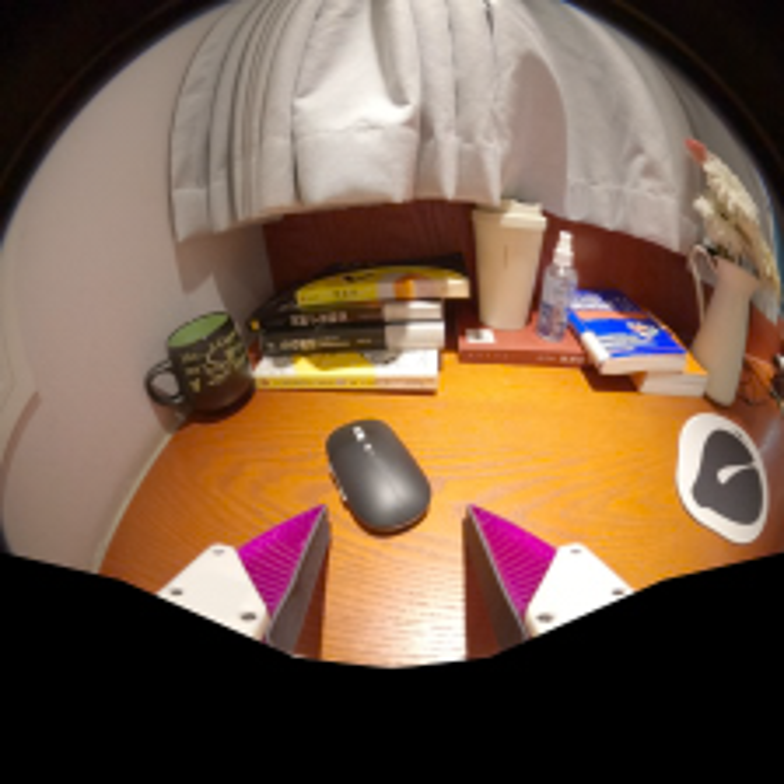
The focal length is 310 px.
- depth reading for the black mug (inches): 10.4
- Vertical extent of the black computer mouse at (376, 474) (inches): 1.2
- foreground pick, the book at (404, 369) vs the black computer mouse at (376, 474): black computer mouse
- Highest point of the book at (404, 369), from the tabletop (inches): 1.1
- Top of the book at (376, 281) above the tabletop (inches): 3.8
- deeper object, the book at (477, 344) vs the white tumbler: book
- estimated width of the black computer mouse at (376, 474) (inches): 2.3
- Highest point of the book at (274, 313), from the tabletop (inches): 2.9
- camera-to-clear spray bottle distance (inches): 11.7
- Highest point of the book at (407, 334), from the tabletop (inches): 2.1
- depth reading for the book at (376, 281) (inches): 13.5
